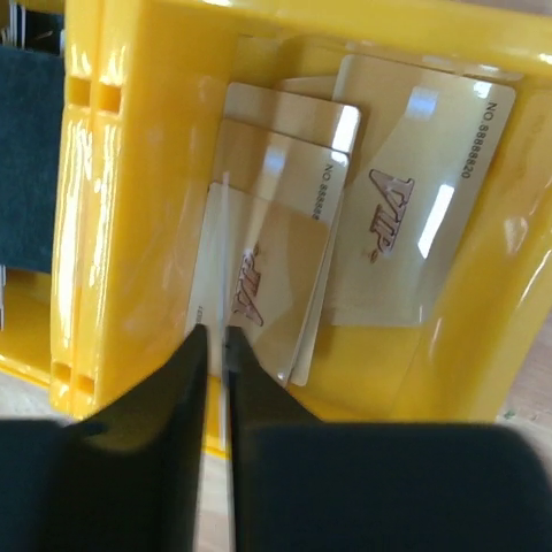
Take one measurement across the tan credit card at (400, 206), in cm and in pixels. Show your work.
Actual span ≈ 9.5 cm
Edge pixels: (375, 325), (429, 71)
Span in the image = √((429 − 375)² + (325 − 71)²) = 260 px
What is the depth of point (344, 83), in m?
0.17
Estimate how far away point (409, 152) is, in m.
0.17
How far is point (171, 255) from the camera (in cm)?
17.8
